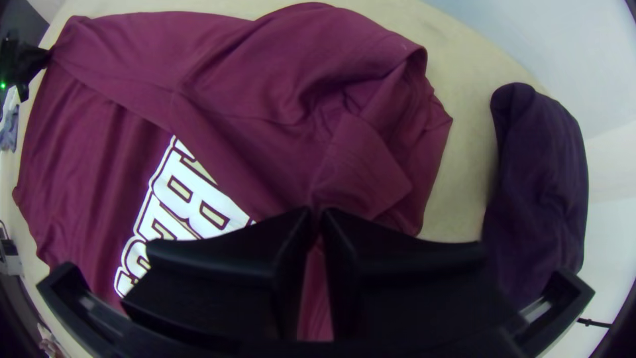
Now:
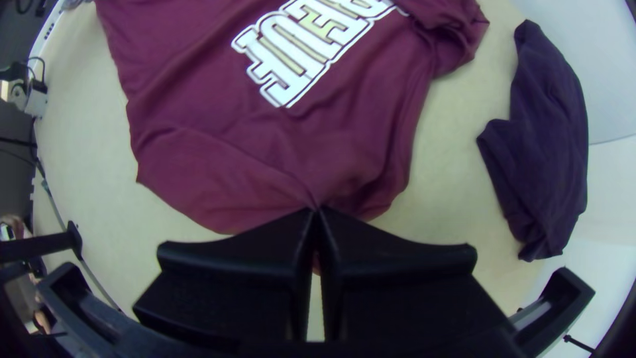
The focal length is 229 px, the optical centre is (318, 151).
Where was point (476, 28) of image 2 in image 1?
[425, 153]
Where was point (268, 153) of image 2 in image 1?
out of view
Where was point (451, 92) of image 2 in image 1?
hidden
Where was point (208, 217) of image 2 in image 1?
out of view
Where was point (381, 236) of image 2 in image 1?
on the gripper
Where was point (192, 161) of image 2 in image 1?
out of view
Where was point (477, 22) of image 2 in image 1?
[428, 136]
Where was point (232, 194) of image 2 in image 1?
out of view
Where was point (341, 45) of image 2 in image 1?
hidden
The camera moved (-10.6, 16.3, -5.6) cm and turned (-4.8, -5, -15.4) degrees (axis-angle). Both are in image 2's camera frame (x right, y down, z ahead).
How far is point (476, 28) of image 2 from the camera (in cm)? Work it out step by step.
Match in image 1: (425, 153)
Lens distortion: too large to triangulate
Estimated depth: about 19.8 cm
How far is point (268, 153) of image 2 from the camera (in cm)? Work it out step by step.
Match in image 1: out of view, so can't triangulate
Estimated depth: about 17.4 cm
